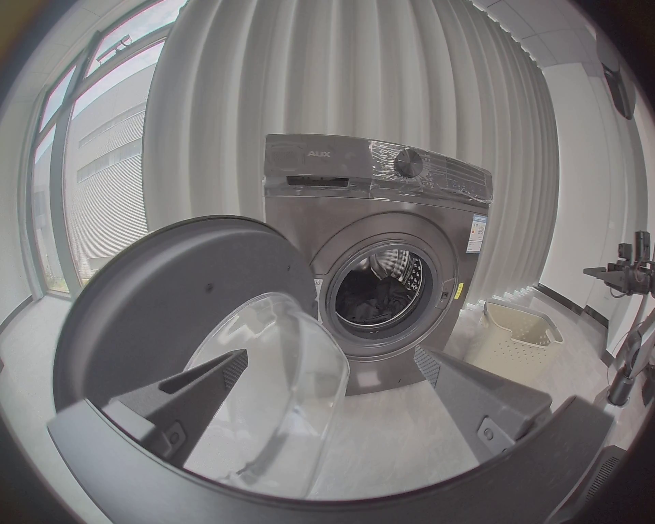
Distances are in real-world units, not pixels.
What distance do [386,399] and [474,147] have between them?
1.352 metres

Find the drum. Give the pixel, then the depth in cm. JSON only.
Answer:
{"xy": [378, 290], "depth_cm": 66.1}

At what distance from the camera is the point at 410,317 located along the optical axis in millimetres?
528

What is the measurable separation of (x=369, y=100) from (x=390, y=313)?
3.010 ft

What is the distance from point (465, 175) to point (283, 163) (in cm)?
42.8

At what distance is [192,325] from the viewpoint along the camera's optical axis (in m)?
0.105

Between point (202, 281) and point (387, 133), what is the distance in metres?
0.903

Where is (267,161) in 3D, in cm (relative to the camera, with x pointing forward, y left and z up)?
(29.8, 11.1, 19.0)

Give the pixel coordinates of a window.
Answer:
[89, 171]

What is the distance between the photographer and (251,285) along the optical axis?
16.9 cm

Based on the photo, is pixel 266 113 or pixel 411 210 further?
pixel 266 113

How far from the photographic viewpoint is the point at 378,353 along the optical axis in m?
0.520

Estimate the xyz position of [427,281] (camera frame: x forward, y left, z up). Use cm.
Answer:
(47.3, -29.6, -5.9)

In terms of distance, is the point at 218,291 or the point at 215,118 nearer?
the point at 218,291

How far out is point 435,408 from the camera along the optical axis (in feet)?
1.656

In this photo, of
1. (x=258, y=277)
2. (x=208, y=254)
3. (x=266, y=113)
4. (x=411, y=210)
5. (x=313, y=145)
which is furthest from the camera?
(x=266, y=113)

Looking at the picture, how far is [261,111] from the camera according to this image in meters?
0.559

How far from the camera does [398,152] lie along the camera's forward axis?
12.55 inches

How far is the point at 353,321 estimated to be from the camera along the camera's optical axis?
0.576m
